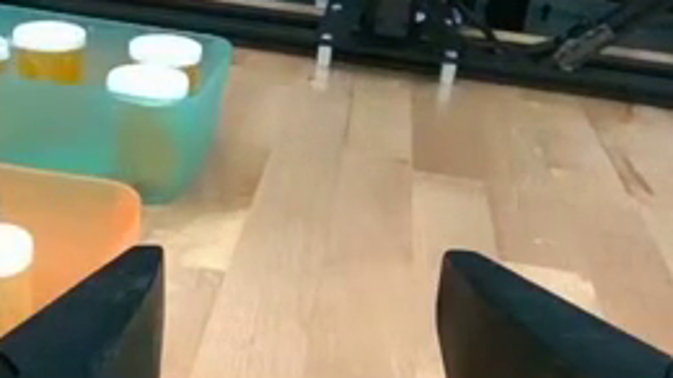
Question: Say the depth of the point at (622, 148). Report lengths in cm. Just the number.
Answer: 65.1

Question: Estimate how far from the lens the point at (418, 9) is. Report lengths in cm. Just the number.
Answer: 74.2

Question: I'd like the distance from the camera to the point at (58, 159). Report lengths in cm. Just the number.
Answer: 46.2

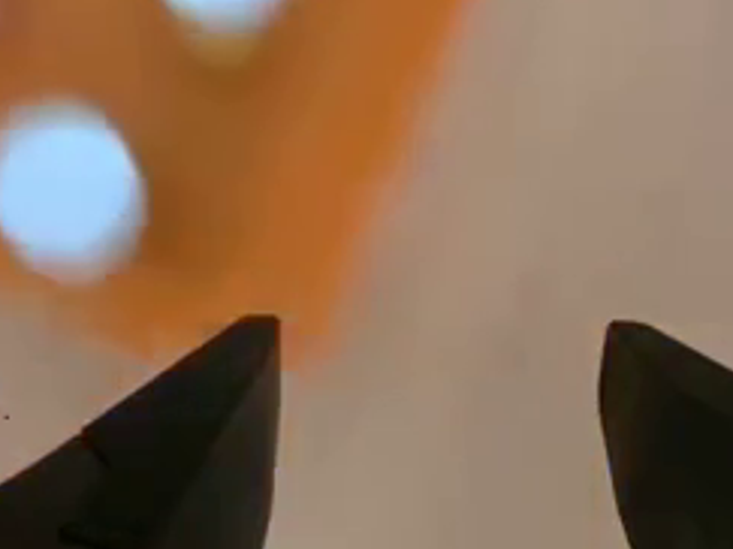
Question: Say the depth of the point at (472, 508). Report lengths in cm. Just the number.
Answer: 24.0

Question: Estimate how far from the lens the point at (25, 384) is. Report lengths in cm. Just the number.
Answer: 22.5

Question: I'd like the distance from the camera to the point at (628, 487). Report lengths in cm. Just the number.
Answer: 9.7

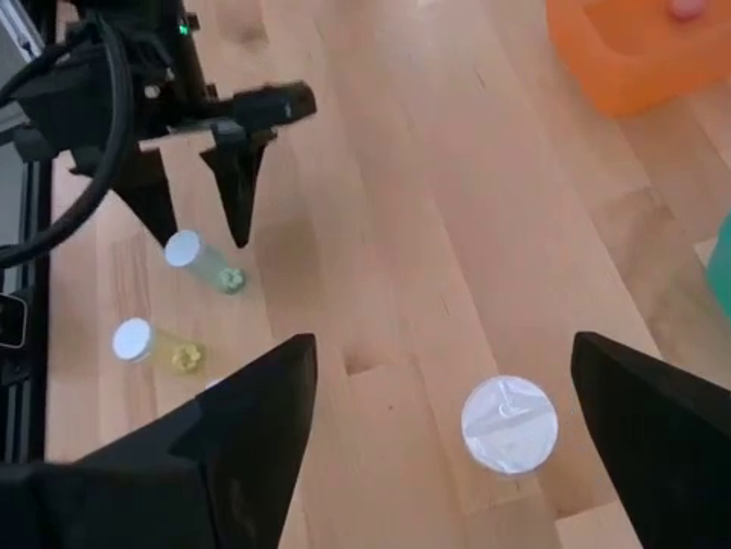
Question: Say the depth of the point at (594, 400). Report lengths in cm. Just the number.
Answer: 9.3

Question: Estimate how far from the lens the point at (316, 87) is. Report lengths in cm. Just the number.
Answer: 44.1

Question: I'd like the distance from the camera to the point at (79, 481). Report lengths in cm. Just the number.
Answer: 4.2

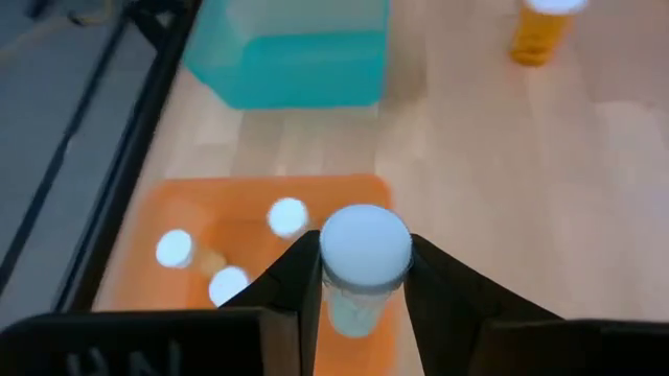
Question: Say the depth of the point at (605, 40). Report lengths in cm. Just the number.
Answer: 31.9

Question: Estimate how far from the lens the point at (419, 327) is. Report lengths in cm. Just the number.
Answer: 8.7

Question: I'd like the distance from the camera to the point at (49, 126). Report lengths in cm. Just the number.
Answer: 157.6

